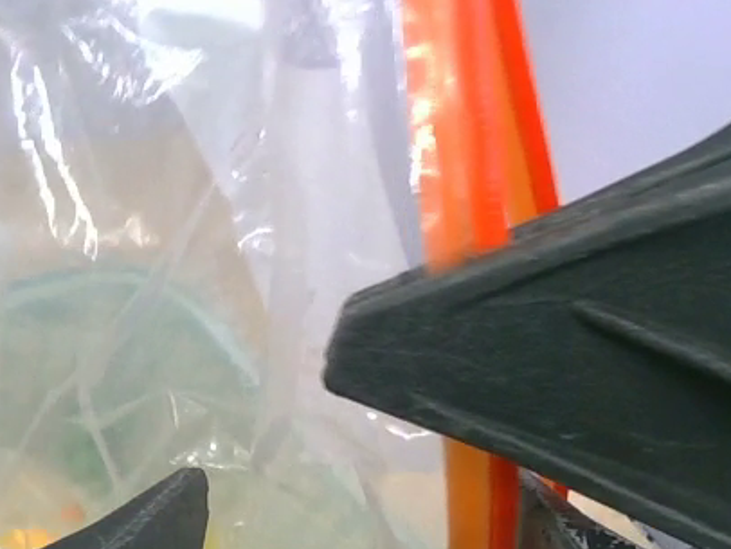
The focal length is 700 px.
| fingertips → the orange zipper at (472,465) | 3.8 centimetres. |
